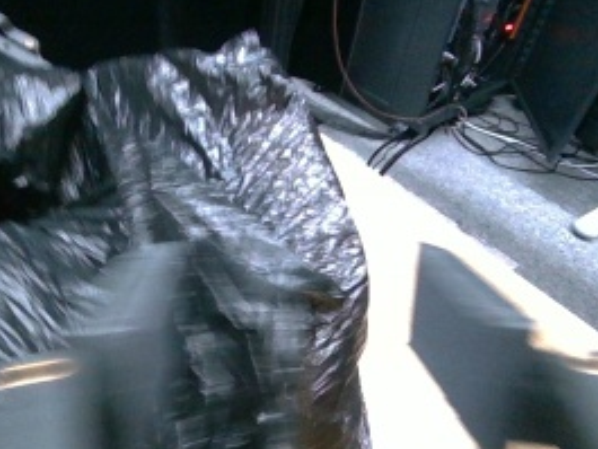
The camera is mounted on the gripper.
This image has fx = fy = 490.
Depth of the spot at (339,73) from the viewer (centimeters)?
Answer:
The camera is 176.1 cm from the spot at (339,73).
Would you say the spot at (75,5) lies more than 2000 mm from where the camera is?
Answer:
no
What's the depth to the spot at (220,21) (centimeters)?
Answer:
It's 155.1 cm away.
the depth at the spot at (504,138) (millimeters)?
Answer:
It's 1858 mm away.
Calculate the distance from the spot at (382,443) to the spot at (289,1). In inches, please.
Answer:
I'd say 59.9 in.
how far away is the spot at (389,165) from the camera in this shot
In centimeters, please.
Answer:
Looks like 168.6 cm.
